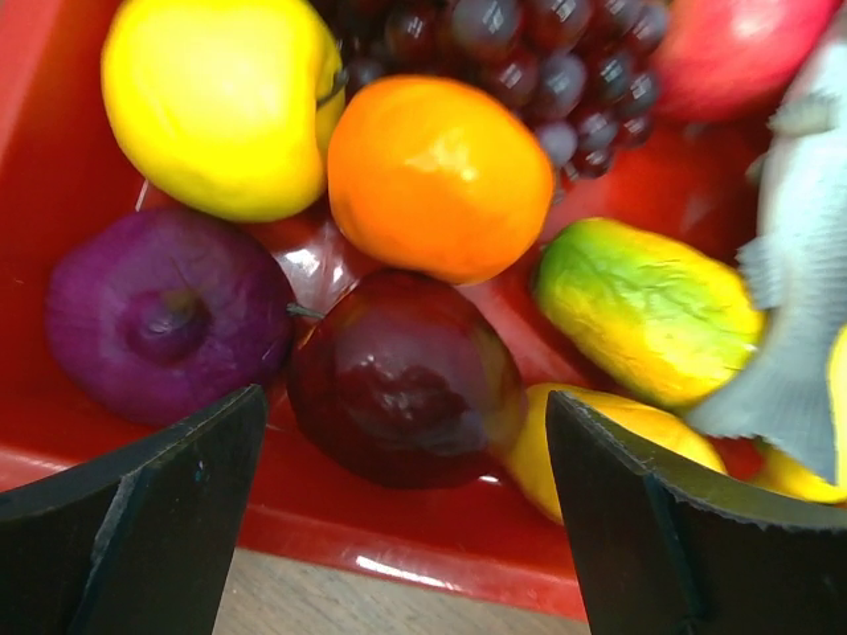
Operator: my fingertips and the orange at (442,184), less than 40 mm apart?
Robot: no
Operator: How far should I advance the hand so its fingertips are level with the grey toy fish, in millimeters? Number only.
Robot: 57
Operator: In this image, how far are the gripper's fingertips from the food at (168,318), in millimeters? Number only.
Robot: 74
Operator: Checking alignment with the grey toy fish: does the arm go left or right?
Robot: right
